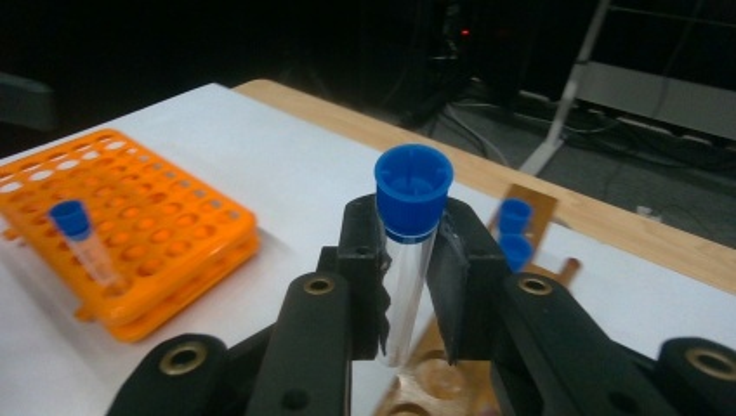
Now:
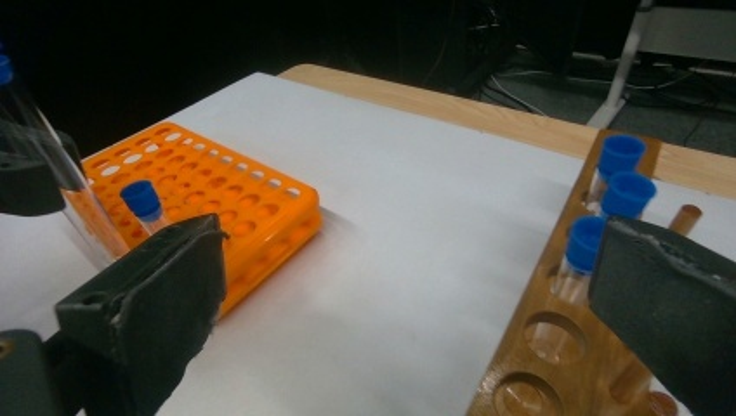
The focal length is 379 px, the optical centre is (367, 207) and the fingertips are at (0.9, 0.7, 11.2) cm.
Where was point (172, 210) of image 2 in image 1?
[105, 224]
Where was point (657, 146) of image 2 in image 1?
[551, 203]
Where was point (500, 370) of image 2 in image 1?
[388, 402]
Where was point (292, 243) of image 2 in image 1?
[228, 264]
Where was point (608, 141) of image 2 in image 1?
[505, 204]
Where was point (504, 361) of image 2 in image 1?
[393, 394]
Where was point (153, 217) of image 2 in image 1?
[83, 236]
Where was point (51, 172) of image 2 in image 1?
out of view
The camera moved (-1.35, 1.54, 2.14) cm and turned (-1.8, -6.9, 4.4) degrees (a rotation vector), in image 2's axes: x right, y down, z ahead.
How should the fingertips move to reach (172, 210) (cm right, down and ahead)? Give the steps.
Same point in image 1: (105, 224)
Lens distortion: small
Without the rotation = (105, 224) rotated by (1.8, 6.9, -4.4) degrees = (169, 228)
Disparity in y = 228 − 210 = 18 px
Pixels from centre = 228 − 207 = 21 px
Depth = (focal length × move down − pixels from centre × move ahead) ÷ disparity = (379 × 1.54 − 21 × 2.14) ÷ 18 = (583.66 − 44.94) ÷ 18 = 538.72 ÷ 18 = 29.9 cm
Right of the camera = (x − centre x) × depth ÷ focal length = (172 − 367) × 29.9 ÷ 379 = -15.4 cm
Down from the camera = (y − centre y) × depth ÷ focal length = (210 − 207) × 29.9 ÷ 379 = 0.2 cm
From the fingertips = (right, down, depth) − fingertips = (-15.4, 0.2, 29.9) − (0.9, 0.7, 11.2) = (-16.3, -0.5, 18.7) cm
If I closed now, would that point be between the fingertips? no
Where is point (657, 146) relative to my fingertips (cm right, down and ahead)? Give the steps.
Same point in image 1: (551, 203)
Lens distortion: small
Without the rotation = (551, 203) rotated by (1.8, 6.9, -4.4) degrees = (610, 173)
Disparity in x = 610 − 657 = -47 px
Pixels from centre = 610 − 367 = 243 px
Depth = (focal length × move right − pixels from centre × move ahead) ÷ disparity = (379 × (-1.35) − 243 × 2.14) ÷ (-47) = (-511.65 − 520.02) ÷ (-47) = -1031.67 ÷ (-47) = 22.0 cm
Right of the camera ≈ 17.1 cm
Down from the camera ≈ -3.6 cm
From the fingertips = (right, down, depth) − fingertips = (17.1, -3.6, 22.0) − (0.9, 0.7, 11.2) = (16.2, -4.3, 10.8) cm
If I closed now, would that point be between the fingertips? no
